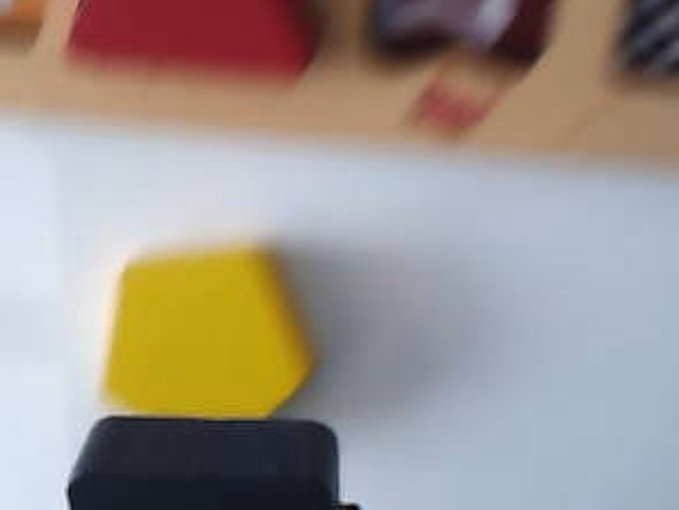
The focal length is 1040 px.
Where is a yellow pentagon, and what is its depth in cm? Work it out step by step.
Pixel: (209, 341)
Edges: (113, 331), (302, 331)
Span in pixels = 302 − 113 = 189 px
True span ≈ 3.0 cm
Distance = focal length × true span / span in pixels = 1040 × 3.0 / 189 = 16.5 cm
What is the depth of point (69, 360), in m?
0.184
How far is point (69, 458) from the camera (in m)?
0.188
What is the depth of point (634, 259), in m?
0.170
